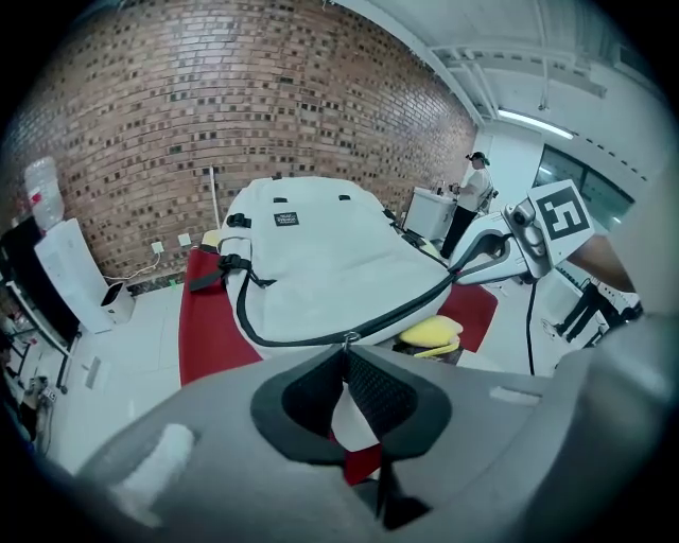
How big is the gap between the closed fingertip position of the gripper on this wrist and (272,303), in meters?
0.122

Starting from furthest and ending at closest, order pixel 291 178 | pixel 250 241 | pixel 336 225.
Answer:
pixel 291 178, pixel 336 225, pixel 250 241

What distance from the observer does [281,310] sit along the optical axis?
180mm

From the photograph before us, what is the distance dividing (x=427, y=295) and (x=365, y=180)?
1696 millimetres

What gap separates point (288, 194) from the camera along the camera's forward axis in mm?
342

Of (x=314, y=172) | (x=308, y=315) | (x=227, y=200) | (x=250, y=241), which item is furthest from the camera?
(x=314, y=172)

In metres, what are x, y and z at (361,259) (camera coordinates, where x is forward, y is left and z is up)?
(0.264, -0.033, 0.013)

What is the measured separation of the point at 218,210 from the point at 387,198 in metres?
1.827

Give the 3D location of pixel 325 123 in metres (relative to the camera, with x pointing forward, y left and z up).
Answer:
(1.038, 0.132, 1.161)

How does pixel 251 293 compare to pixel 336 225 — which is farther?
pixel 336 225

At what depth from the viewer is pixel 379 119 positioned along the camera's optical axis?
1.215m

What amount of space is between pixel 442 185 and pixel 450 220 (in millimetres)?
715

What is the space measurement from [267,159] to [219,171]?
364 millimetres

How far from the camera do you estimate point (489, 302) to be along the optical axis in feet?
1.021

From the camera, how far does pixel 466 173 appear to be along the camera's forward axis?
8.713 ft

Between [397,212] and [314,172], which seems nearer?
[314,172]

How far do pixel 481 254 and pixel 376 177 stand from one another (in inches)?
68.32

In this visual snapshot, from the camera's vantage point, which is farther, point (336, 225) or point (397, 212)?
point (397, 212)

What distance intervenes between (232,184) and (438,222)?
2478mm

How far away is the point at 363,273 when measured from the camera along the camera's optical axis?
0.239 metres

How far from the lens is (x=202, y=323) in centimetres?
17.8

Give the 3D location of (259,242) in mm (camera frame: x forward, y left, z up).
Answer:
(262, 144, 43)

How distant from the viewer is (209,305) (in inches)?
7.98

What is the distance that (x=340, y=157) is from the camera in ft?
4.219

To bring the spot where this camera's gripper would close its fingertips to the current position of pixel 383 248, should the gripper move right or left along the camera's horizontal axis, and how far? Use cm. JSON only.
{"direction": "right", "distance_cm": 6.9}

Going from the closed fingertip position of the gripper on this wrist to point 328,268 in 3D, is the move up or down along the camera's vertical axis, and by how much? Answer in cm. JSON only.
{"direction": "up", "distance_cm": 5.1}

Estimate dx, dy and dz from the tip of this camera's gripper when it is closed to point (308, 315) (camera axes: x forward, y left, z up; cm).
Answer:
(6.6, 4.6, -0.2)
